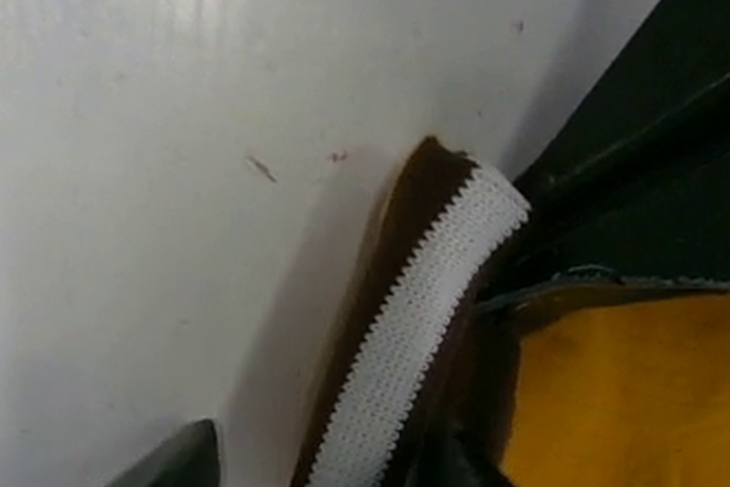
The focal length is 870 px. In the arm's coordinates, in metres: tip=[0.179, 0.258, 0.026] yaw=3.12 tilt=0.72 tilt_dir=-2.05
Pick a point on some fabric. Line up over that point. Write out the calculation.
Fabric: at (695, 430)
Going straight down, the gripper lands at: (322, 444)
Gap right in the picture ≈ 0.096 m
Gap up in the picture ≈ -0.015 m
Picture right, in the arm's axes = (cos(yaw), sin(yaw)) = (cos(3.12), sin(3.12)) = (-1.000, 0.022)
Picture up, in the arm's axes = (-sin(yaw), cos(yaw)) = (-0.022, -1.000)
Move = gap right × picture right + gap up × picture up = 0.096 × (-1.000, 0.022) + (-0.015) × (-0.022, -1.000) = (-0.096, 0.017) m
New position = tip + move = (0.179, 0.258) + (-0.096, 0.017) = (0.083, 0.275) m
Length of the move = √((-0.096)² + 0.017²) = 0.097 m
Lined up before the move (within 0.02 m)? 0.097 ≥ 0.02, so no
